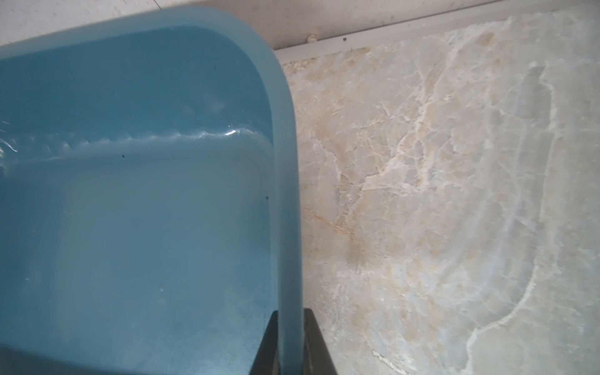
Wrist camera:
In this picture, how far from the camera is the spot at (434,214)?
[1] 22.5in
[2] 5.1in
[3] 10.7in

2

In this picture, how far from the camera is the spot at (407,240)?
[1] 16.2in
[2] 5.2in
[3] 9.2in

2

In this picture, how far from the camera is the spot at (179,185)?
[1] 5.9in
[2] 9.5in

1

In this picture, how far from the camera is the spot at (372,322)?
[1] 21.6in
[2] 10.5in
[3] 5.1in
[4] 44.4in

3

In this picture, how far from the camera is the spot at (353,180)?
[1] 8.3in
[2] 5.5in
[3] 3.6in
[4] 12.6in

2

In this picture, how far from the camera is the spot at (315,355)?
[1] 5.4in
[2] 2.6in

2

